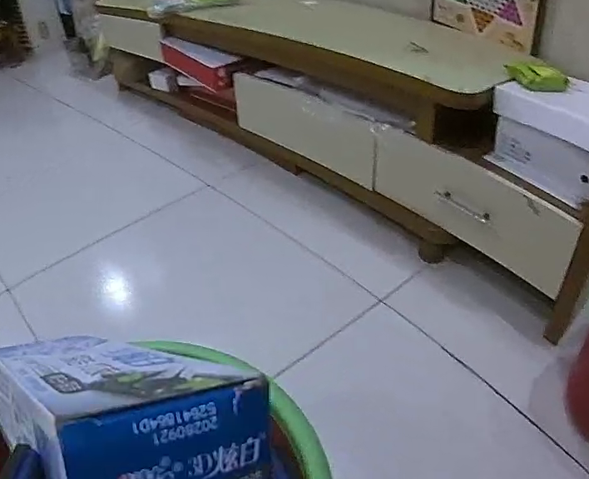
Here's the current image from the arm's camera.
- What is the distance between the camera and the TV cabinet located at column 363, row 80?
A) 102.5cm
B) 218.1cm
- A
- What distance separates the spot at pixel column 413, row 436 from the TV cabinet located at column 363, row 80?
A) 68.1cm
B) 147.7cm
C) 14.4cm
D) 31.3cm
- A
- What's the z-distance of the spot at pixel column 42, row 67 from the camera?
A) 72.9cm
B) 109.1cm
C) 163.3cm
D) 244.4cm
- D
